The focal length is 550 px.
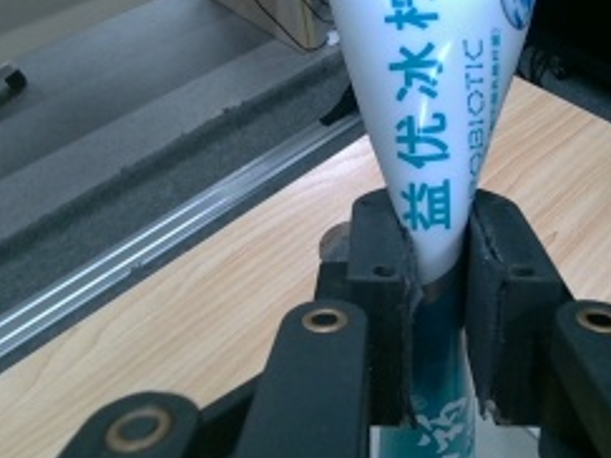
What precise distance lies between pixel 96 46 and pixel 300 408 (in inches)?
77.76

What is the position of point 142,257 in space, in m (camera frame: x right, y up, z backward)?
(-0.341, -0.060, -1.218)

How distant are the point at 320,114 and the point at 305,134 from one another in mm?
93

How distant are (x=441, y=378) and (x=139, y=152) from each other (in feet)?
4.76

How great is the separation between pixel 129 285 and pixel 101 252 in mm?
128

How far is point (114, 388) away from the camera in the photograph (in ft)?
1.18

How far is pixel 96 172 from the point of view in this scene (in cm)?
142.9

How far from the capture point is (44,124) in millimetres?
1584

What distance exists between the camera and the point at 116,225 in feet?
4.30

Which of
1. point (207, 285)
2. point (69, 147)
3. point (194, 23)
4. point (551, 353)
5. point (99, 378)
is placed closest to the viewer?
point (551, 353)

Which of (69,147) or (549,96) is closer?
(549,96)

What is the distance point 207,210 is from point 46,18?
0.52 metres

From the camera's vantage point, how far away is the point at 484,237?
0.280 feet

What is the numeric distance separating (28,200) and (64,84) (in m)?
0.48

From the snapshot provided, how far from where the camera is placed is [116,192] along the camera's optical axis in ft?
4.52

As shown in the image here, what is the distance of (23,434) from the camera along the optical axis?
351mm

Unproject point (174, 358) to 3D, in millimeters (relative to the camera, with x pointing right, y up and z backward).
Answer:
(-82, -83, -367)

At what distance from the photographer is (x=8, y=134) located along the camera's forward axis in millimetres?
1577

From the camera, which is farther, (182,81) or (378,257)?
(182,81)

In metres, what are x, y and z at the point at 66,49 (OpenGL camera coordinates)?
(-0.758, 0.580, -1.833)

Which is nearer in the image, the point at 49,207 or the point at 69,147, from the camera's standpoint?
the point at 49,207

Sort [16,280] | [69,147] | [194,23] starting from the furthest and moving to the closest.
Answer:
1. [194,23]
2. [69,147]
3. [16,280]

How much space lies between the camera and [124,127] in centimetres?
153.2
